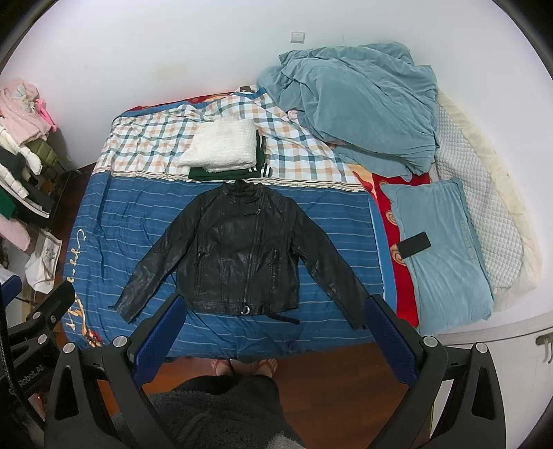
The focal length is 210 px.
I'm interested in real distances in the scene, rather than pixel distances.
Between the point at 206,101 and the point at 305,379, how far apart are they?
1.593 metres

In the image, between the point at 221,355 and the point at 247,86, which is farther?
the point at 247,86

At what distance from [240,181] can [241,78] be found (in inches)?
29.83

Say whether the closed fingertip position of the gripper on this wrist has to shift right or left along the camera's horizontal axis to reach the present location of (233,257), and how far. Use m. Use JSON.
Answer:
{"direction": "left", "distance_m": 0.122}

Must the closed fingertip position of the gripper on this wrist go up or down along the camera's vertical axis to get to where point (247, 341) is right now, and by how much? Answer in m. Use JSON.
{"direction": "down", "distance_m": 0.264}

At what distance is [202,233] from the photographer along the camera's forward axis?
0.689m

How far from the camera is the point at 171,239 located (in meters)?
0.661

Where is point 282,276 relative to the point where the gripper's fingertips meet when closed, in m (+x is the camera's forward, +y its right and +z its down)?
(0.502, 0.026, 0.087)

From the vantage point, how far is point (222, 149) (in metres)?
0.713

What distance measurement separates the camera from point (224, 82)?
1017 mm

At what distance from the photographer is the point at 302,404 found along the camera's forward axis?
0.803m

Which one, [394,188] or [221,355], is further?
[394,188]

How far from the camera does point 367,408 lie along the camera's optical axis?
0.787 metres

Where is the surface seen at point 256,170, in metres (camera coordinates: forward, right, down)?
(0.778, -0.064, -0.242)

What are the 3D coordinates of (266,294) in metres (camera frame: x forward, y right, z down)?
(0.603, -0.020, 0.172)

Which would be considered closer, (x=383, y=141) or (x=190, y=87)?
(x=383, y=141)

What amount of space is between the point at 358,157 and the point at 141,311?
3.355 ft

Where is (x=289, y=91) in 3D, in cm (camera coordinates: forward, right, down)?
(84.8, 7.6, -68.5)

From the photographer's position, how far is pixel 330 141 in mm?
839

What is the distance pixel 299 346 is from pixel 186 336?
13.20 inches

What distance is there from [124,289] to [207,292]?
1.022 feet

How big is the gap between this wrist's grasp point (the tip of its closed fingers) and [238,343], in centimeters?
51.0

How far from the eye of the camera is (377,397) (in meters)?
0.812

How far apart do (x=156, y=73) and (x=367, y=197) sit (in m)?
1.338

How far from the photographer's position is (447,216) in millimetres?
641
